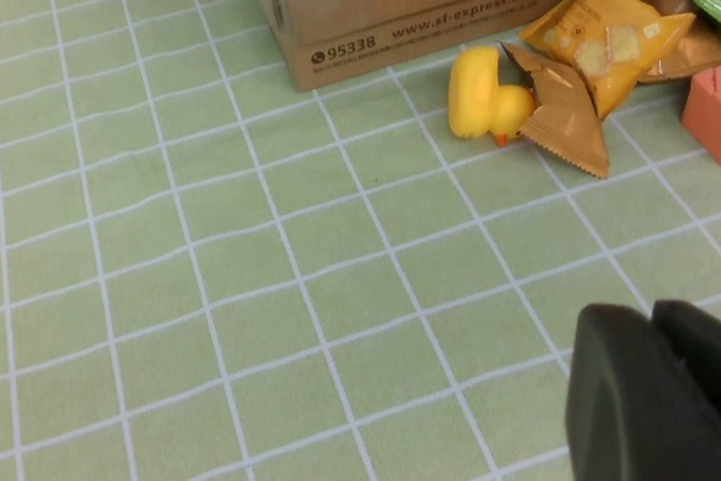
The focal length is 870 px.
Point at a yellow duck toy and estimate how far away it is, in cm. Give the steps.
Location: (484, 105)
Endpoints: (492, 46), (492, 131)
Apparent size = 131 - 46 = 85 px
Physical size ≈ 4.9 cm
Depth = focal length · physical size / apparent size = 870 · 4.9 / 85 = 50.2 cm
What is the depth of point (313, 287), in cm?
43.2
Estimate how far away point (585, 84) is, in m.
0.480
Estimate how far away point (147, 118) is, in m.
0.530
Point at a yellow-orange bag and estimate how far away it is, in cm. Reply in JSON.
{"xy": [606, 33], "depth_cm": 47.8}
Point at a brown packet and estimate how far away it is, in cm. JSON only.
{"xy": [564, 124], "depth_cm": 45.4}
